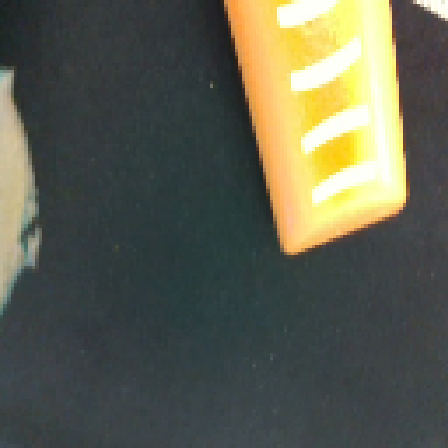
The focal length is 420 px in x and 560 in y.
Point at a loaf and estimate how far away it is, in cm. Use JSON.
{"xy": [327, 110], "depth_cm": 12.5}
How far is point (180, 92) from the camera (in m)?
0.147
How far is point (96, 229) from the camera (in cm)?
16.5
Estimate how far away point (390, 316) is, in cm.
18.1
